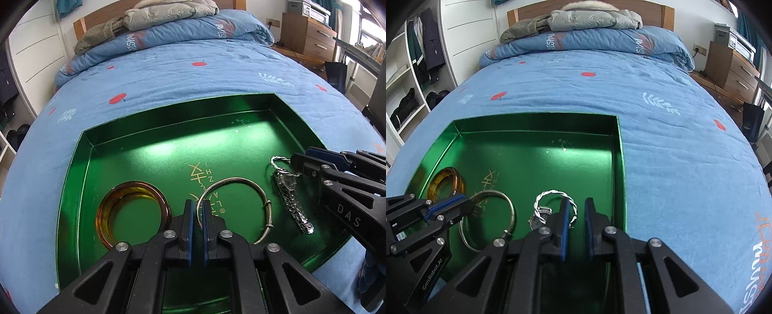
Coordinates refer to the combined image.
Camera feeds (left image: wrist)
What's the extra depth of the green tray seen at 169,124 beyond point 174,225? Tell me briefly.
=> By about 11.6 centimeters.
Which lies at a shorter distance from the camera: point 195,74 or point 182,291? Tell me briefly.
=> Should be point 182,291.
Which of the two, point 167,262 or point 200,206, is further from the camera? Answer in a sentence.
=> Point 200,206 is the more distant one.
